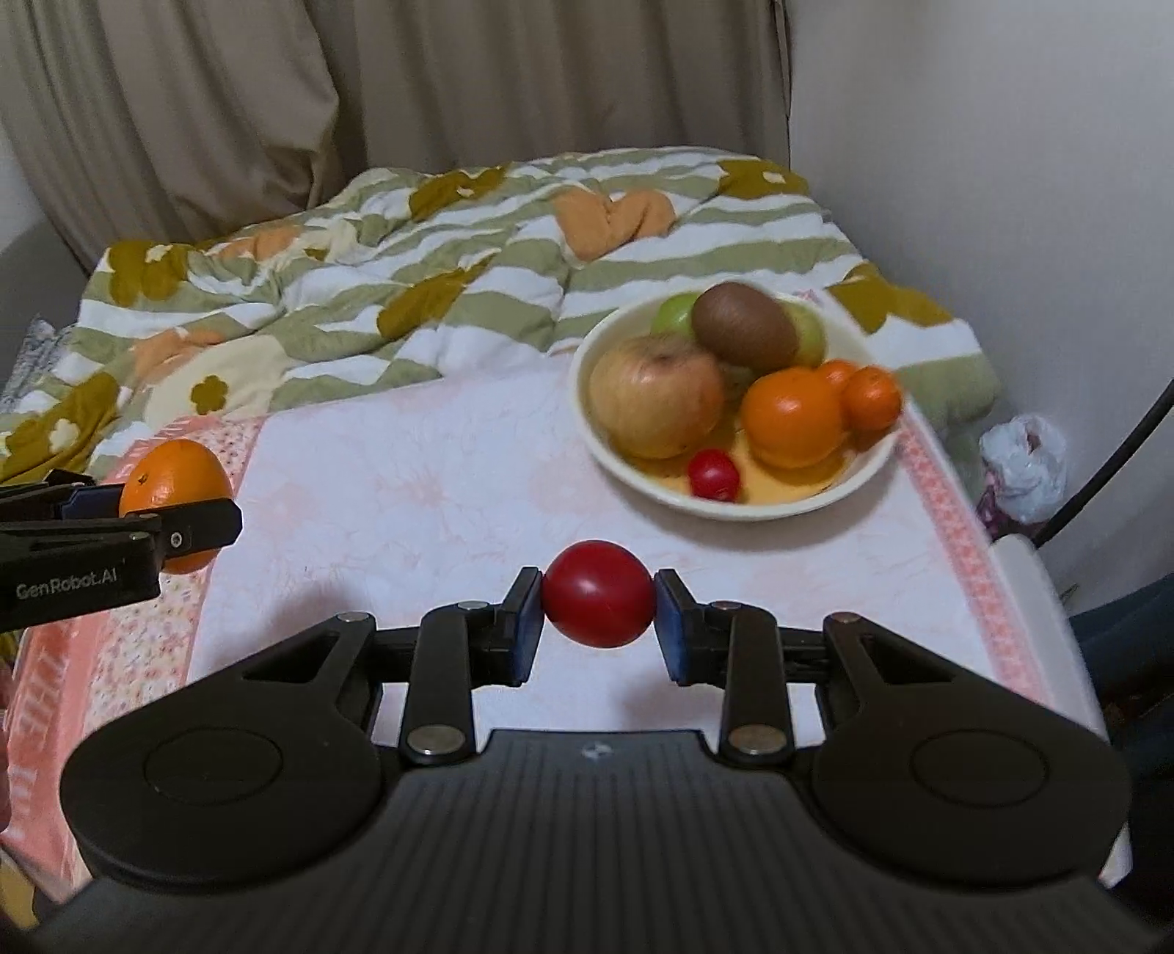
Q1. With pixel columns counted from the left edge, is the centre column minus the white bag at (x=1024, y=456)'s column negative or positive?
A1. negative

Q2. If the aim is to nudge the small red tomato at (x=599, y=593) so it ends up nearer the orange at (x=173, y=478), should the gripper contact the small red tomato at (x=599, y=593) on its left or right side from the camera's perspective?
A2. right

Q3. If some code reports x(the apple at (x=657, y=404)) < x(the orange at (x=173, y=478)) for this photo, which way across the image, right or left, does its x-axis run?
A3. left

